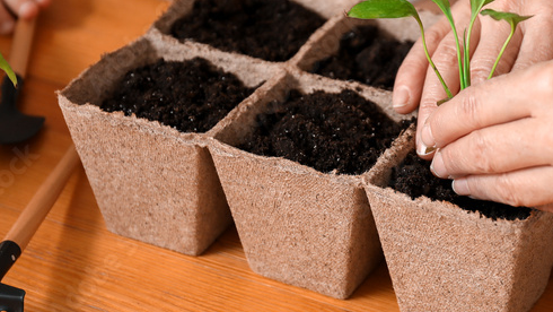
### What's the depth to pixel (93, 257)?
28.0 inches.

### Can you measure pixel (472, 247) to the potted seedling on table edge at pixel (442, 224)?
0.6 inches.

### Give the depth of the brown fiber pot at pixel (298, 201) relative to the camera.
26.3 inches.

### depth of the potted seedling on table edge at pixel (442, 224)
25.1 inches.

### What's the z-distance of the hand rake from the camera?
26.8 inches.

